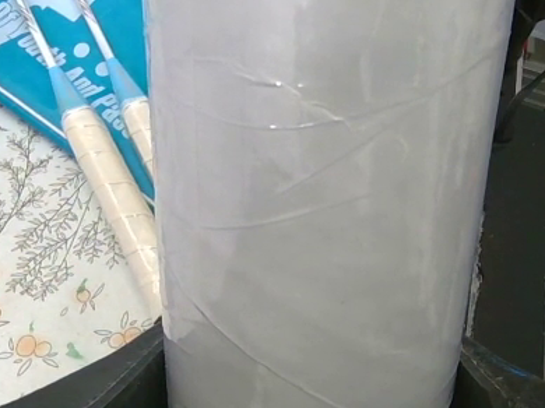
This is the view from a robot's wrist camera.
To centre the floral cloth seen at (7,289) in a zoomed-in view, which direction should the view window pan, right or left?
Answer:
Left.
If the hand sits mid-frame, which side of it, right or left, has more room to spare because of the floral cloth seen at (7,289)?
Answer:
Right.
